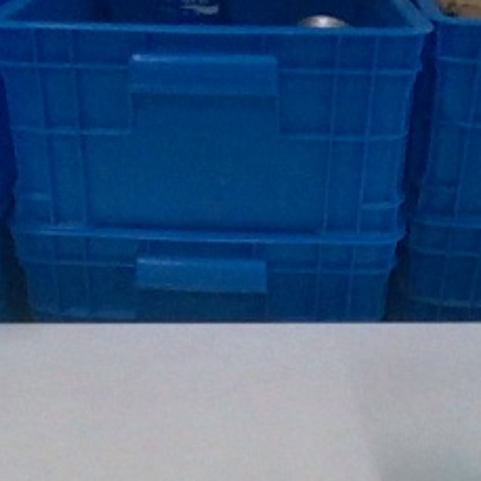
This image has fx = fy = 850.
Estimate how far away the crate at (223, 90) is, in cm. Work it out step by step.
Actual size ~ 29.0 cm
Edge pixels: (8, 87), (411, 93)
Size in the image = sqrt((411 - 8)**2 + (93 - 87)**2) = 403 px
Depth = focal length * actual size / size in the image = 850 * 29.0 / 403 = 61.2 cm
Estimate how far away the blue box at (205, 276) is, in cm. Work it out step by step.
Actual size ~ 29.4 cm
Edge pixels: (24, 269), (387, 283)
Size in the image = sqrt((387 - 24)**2 + (283 - 269)**2) = 363 px
Depth = focal length * actual size / size in the image = 850 * 29.4 / 363 = 68.8 cm
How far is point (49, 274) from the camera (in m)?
0.690
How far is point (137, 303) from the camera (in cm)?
69.6
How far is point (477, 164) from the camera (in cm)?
67.1
